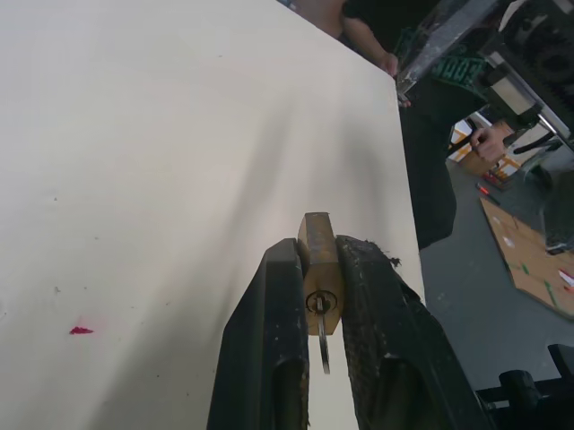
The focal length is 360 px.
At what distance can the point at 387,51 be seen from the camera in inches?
37.17

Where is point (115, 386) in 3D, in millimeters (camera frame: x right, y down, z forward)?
(-57, 57, 116)

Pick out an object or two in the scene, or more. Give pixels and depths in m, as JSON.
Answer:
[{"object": "thin key", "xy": [322, 339], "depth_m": 0.083}, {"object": "brass padlock", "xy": [320, 264], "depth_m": 0.085}]

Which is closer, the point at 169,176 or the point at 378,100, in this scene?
the point at 169,176

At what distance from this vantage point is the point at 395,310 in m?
0.066

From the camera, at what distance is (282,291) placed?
7.2 centimetres

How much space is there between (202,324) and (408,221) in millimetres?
193

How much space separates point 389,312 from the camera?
0.066m

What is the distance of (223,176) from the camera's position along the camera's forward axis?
8.11 inches

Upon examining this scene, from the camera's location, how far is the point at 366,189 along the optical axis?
0.278 meters

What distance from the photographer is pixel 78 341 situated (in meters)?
0.119

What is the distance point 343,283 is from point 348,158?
0.223 metres

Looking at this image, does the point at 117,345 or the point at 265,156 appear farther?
the point at 265,156

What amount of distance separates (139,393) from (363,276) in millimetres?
92

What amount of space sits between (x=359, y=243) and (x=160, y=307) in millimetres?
89

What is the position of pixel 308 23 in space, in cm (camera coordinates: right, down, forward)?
(3.0, -25.8, 47.0)

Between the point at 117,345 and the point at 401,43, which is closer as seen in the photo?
the point at 117,345

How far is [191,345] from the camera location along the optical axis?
0.136 metres
